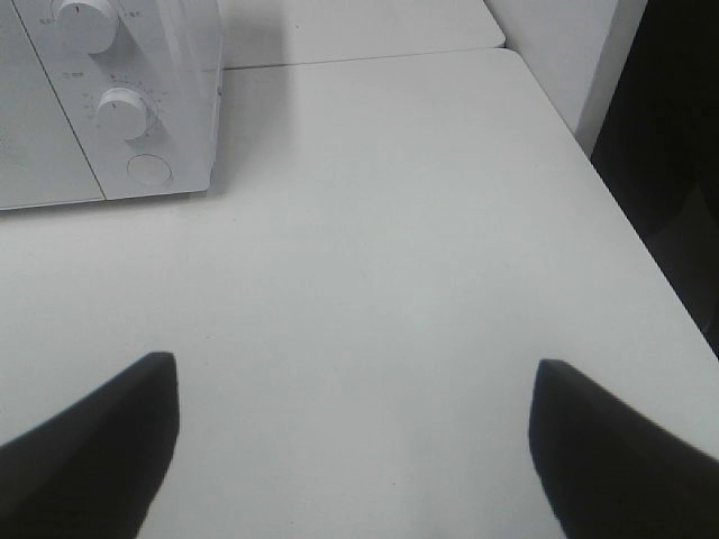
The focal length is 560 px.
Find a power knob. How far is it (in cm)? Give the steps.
Position in the image: (124, 115)
Opposite edges: (114, 134), (133, 91)
Span in pixels = sqrt((133 - 114)^2 + (134 - 91)^2) = 47 px
Physical span ≈ 3.7 cm
Depth = focal length * physical span / span in pixels = 560 * 3.7 / 47 = 44.1 cm
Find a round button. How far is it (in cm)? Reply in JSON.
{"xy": [88, 23], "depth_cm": 37.7}
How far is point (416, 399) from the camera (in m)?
0.379
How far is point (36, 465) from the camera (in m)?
0.072
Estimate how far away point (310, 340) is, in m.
0.413
